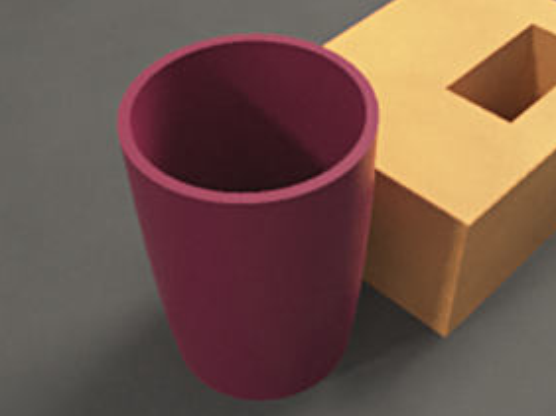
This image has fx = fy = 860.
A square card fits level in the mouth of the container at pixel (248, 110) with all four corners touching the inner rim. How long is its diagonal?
~63 mm
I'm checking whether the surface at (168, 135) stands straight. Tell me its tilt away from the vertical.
~1 degree
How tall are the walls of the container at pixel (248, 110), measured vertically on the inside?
~89 mm
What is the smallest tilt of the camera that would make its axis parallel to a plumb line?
~44 degrees
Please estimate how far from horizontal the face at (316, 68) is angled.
~90 degrees
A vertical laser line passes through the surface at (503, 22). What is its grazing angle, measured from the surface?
~90 degrees
